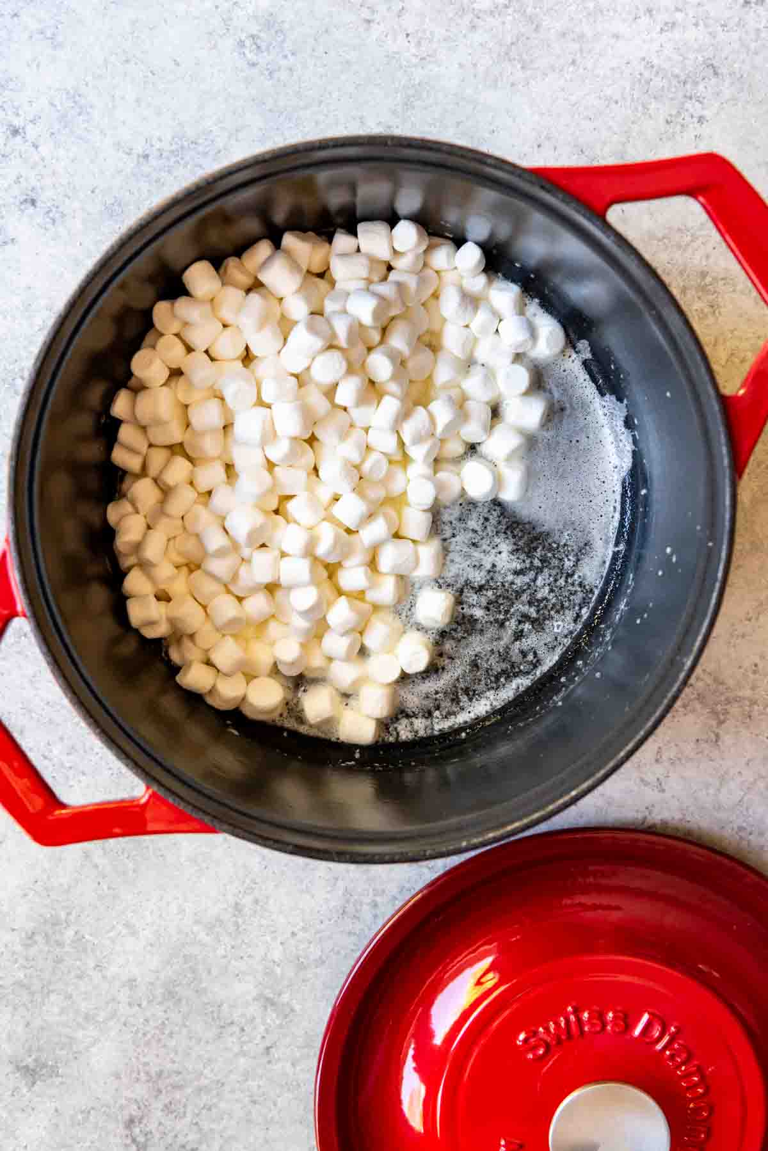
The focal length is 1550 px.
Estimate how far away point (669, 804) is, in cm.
61.1
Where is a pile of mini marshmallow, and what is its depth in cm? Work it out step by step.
Pixel: (315, 459)
Endpoints: (208, 699), (420, 229)
Size in pixels = sqrt((420 - 208)^2 + (699 - 229)^2) = 516 px
True size: about 19.2 cm
Depth = focal length * true size / size in pixels = 1550 * 19.2 / 516 = 57.7 cm
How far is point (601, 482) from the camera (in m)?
0.609
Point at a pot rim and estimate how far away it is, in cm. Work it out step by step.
Pixel: (66, 651)
Endpoints: (256, 842), (423, 139)
Size in pixels = sqrt((423 - 256)^2 + (842 - 139)^2) = 723 px
True size: about 24.2 cm
Depth = focal length * true size / size in pixels = 1550 * 24.2 / 723 = 51.9 cm
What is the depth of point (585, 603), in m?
0.612
